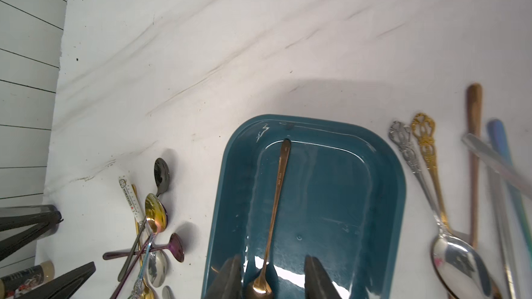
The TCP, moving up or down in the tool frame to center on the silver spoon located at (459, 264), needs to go 3.0 inches down.
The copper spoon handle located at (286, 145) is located 6.5 inches from the end effector's fingertips.
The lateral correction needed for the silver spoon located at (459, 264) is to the right.
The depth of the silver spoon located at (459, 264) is 7.1 inches.
